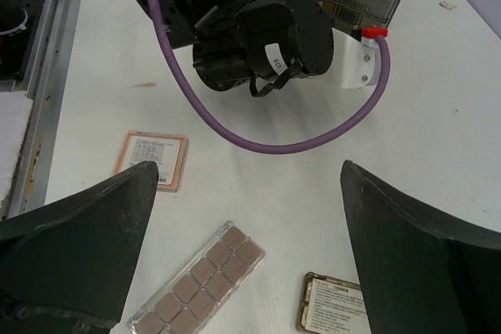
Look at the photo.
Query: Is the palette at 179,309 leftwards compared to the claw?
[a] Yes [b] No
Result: a
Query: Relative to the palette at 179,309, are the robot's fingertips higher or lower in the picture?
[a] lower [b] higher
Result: b
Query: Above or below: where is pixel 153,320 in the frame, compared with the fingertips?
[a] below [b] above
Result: a
